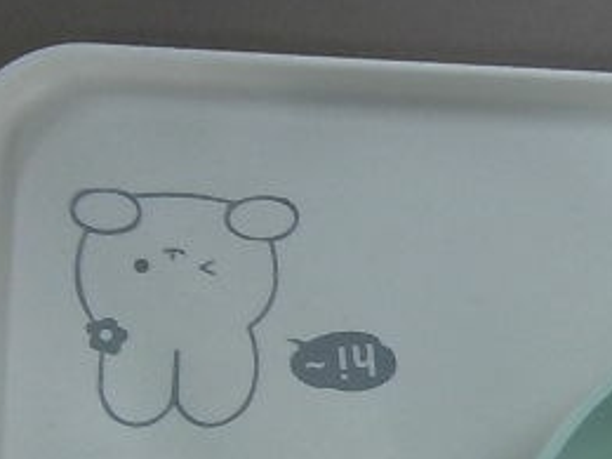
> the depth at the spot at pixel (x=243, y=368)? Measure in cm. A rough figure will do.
29 cm
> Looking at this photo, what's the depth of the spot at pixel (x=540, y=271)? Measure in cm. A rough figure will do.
29 cm
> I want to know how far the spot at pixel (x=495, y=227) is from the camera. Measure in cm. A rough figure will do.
30 cm
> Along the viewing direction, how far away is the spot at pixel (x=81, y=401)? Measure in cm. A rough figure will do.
30 cm
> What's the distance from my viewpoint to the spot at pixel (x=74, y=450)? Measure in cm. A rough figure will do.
29 cm
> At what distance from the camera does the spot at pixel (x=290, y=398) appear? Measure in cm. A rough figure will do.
29 cm
